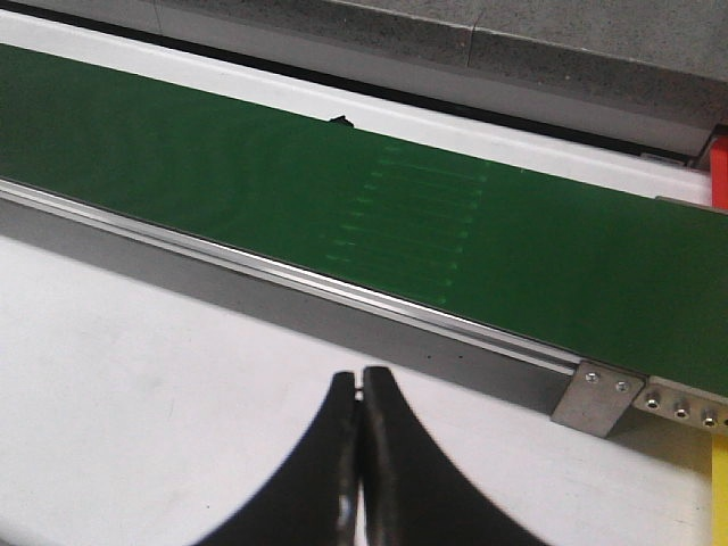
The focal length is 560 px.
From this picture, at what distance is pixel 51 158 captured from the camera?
1.370ft

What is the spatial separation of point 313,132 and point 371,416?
1.211ft

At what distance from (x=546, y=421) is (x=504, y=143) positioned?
0.950 feet

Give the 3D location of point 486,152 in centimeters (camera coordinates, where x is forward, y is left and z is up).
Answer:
(53.9, -12.1, 10.2)

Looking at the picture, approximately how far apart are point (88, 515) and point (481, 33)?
1.539 feet

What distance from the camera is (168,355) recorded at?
38.5 centimetres

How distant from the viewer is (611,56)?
475mm

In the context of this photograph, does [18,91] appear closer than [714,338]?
No

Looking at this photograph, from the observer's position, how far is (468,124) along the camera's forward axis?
56.9 centimetres

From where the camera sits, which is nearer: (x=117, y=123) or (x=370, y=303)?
(x=370, y=303)

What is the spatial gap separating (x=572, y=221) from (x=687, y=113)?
20.1cm

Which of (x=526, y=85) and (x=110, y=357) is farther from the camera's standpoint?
(x=526, y=85)

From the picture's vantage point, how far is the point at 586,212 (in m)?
0.383

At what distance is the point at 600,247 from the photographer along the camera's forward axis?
361 mm

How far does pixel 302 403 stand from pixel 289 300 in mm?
85

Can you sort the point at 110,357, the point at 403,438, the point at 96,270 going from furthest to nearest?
the point at 96,270 > the point at 110,357 > the point at 403,438

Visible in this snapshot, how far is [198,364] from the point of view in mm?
380

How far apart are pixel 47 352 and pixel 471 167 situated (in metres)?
0.324

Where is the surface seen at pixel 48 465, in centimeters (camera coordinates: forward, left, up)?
(33.4, 18.4, -12.2)

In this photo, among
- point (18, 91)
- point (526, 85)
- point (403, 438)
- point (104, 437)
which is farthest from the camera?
point (526, 85)

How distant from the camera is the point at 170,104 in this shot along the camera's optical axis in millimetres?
461

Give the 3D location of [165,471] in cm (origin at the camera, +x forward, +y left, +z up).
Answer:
(33.2, 11.5, -12.5)

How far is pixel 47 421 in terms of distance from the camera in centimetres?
35.2
